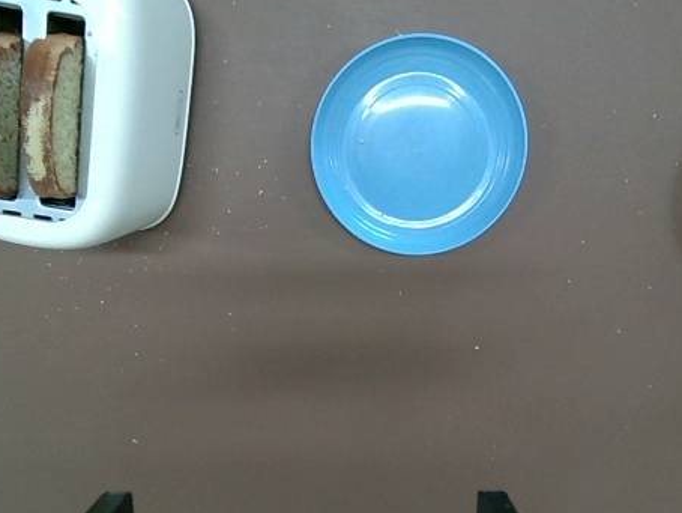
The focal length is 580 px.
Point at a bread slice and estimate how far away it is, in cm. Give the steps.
Location: (54, 57)
Edge pixels: (47, 198), (54, 35)
Size in pixels = sqrt((54 - 47)^2 + (198 - 35)^2) = 163 px
Physical size: about 10.1 cm
Depth = focal length * physical size / size in pixels = 580 * 10.1 / 163 = 35.9 cm
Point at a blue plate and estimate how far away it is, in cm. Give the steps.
Location: (421, 119)
Edge pixels: (419, 35), (419, 254)
Size in pixels = 254 - 35 = 219 px
Physical size: about 19.6 cm
Depth = focal length * physical size / size in pixels = 580 * 19.6 / 219 = 51.9 cm
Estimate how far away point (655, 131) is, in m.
0.550
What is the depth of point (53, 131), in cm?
36.2
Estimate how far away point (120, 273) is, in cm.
58.6
